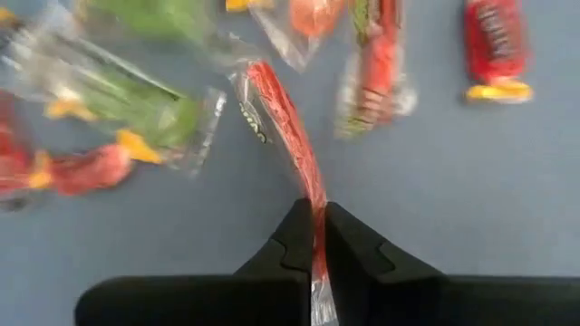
Camera distance of the red candy at (289, 127) in mm? Leave out the unit. 111
Give me the direct distance from the red candy at (289, 127) to the spot at (222, 52). I need it in mm. Leave out the unit. 41
How far back from the lens is the spot at (268, 66) in mm? Leave out the unit. 114
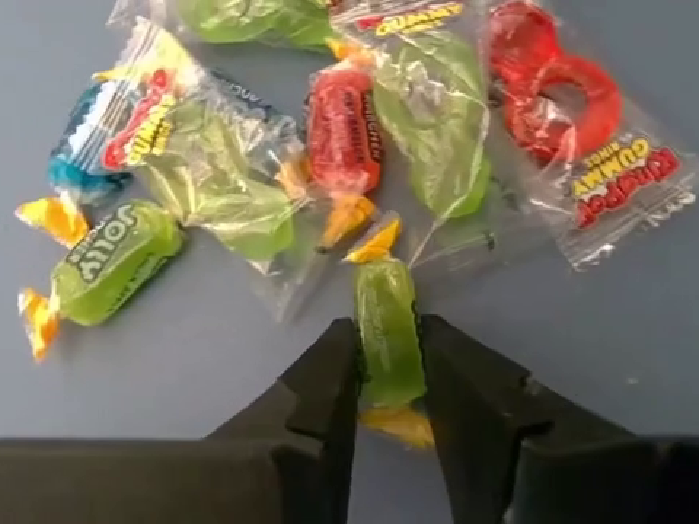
Camera distance of the green candy at (385, 338) in mm? Leave out the unit. 98
Give me the direct distance from the spot at (669, 444) to the spot at (203, 379). I need it in mm. Leave out the unit. 93
How far back from the lens is the spot at (669, 444) in mm? Leave out the unit. 36
